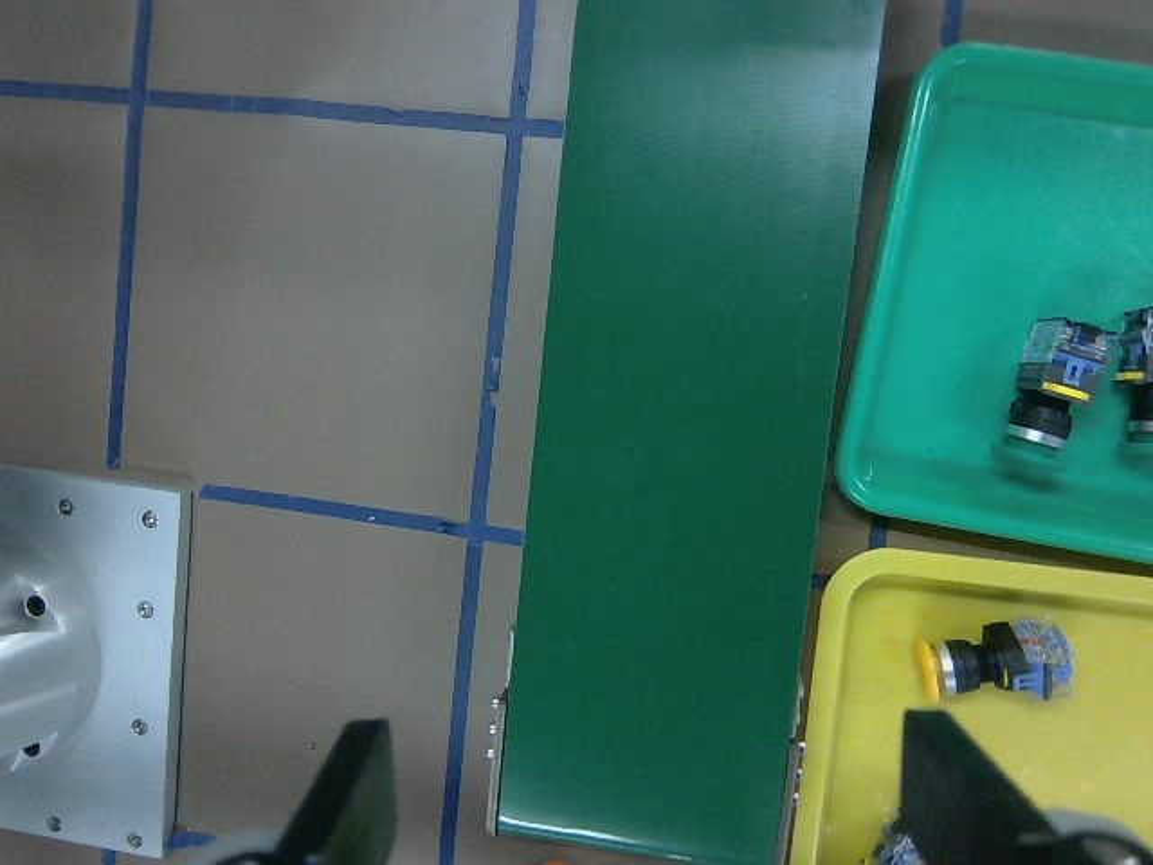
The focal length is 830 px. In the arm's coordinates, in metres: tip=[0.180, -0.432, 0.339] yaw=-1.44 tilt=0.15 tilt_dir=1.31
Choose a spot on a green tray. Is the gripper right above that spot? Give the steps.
Green tray: at (1018, 226)
Where the gripper would land: (678, 525)
Error right in the image ≈ 0.188 m
Error up in the image ≈ 0.157 m
Image right, in the arm's axes = (cos(yaw), sin(yaw)) = (cos(-1.44), sin(-1.44)) = (0.130, -0.991)
Image up, in the arm's axes = (-sin(yaw), cos(yaw)) = (0.991, 0.130)
Move = error right × image right + error up × image up = 0.188 × (0.130, -0.991) + 0.157 × (0.991, 0.130) = (0.180, -0.166) m
Goal = tip + move = (0.180, -0.432) + (0.180, -0.166) = (0.360, -0.598) m
Distance to move = √(0.180² + (-0.166)²) = 0.245 m
Lined up (within 0.02 m)? 0.245 ≥ 0.02, so no
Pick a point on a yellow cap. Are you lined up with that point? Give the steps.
Yellow cap: at (926, 656)
Where the gripper would land: (678, 525)
Error right in the image ≈ 0.134 m
Error up in the image ≈ -0.079 m
Image right, in the arm's axes = (cos(yaw), sin(yaw)) = (cos(-1.44), sin(-1.44)) = (0.130, -0.991)
Image up, in the arm's axes = (-sin(yaw), cos(yaw)) = (0.991, 0.130)
Move = error right × image right + error up × image up = 0.134 × (0.130, -0.991) + (-0.079) × (0.991, 0.130) = (-0.061, -0.143) m
Goal = tip + move = (0.180, -0.432) + (-0.061, -0.143) = (0.119, -0.575) m
Distance to move = √((-0.061)² + (-0.143)²) = 0.155 m
Lined up (within 0.02 m)? 0.155 ≥ 0.02, so no
